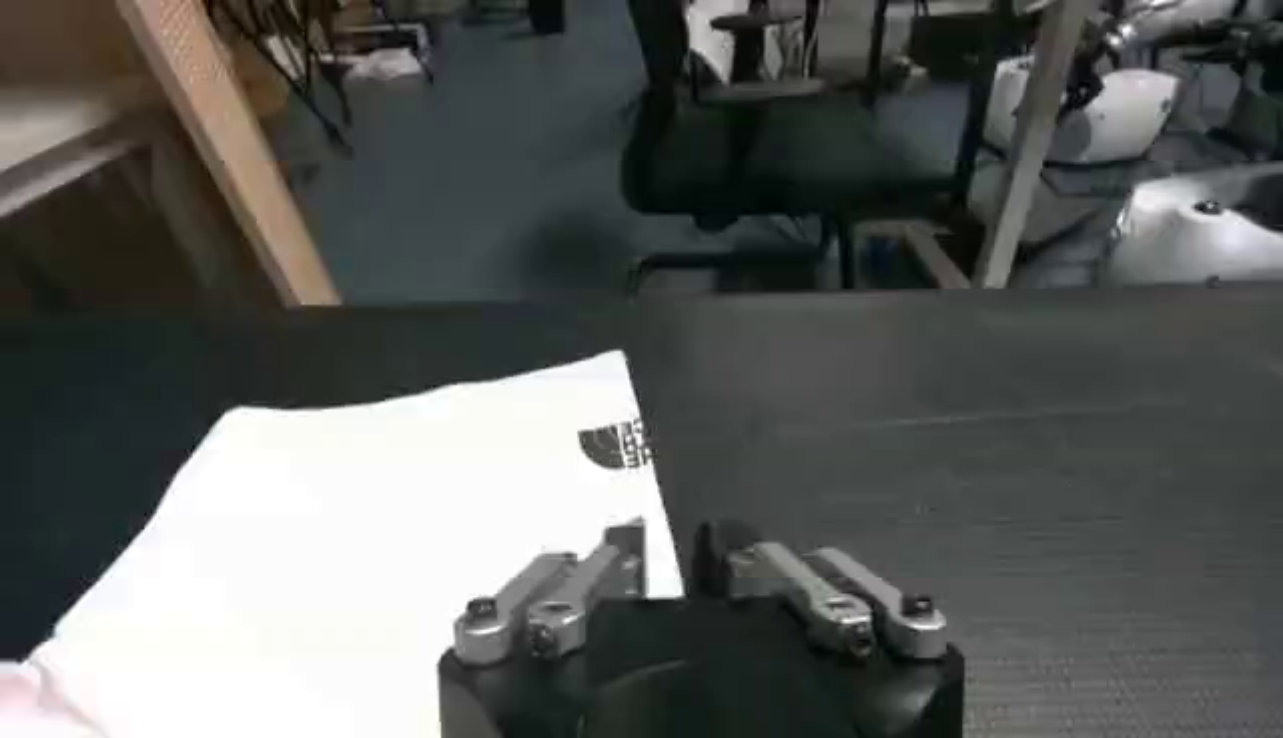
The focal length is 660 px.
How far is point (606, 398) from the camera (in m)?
0.28
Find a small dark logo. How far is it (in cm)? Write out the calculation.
Pixel: (616, 446)
Opposite edges: (586, 453), (647, 441)
Apparent size = sqrt((647 - 586)**2 + (453 - 441)**2) = 62 px
Actual size ~ 2.5 cm
Distance = focal length * actual size / apparent size = 660 * 2.5 / 62 = 26.6 cm
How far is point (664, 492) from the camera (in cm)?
24.1
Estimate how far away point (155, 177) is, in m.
0.91
